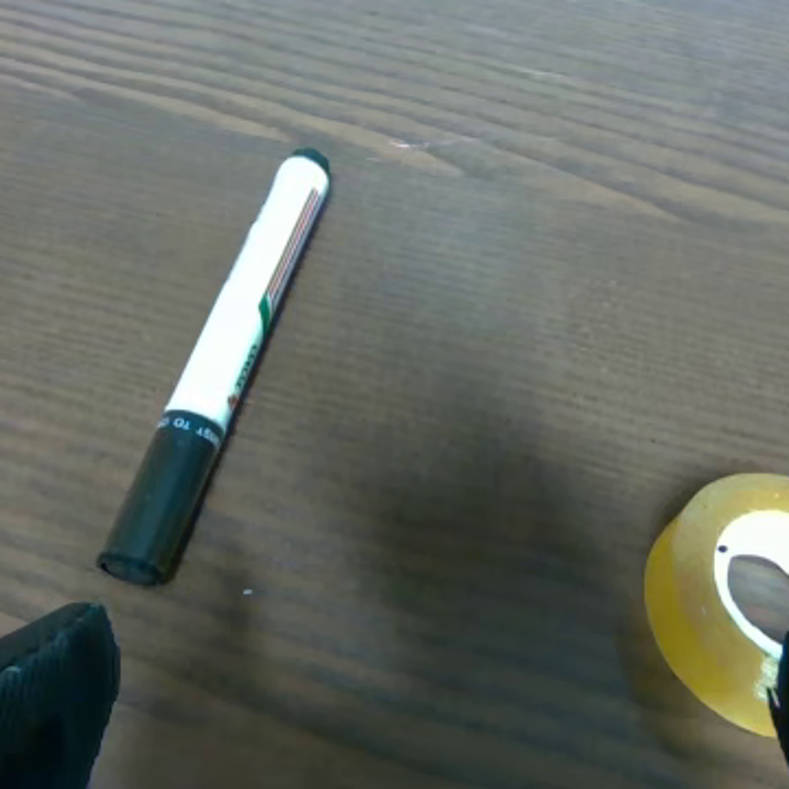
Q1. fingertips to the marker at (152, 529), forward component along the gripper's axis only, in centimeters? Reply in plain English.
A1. Ignoring sideways offset, the marker at (152, 529) is ahead of the fingertips along the gripper's pointing direction by 5.8 centimeters.

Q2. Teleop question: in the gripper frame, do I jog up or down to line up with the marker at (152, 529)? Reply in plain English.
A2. In the gripper's own frame, pointing straight at the marker at (152, 529) requires the gripper to move down.

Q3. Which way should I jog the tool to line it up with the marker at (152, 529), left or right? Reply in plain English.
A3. Measured against the claw, the marker at (152, 529) lies left.

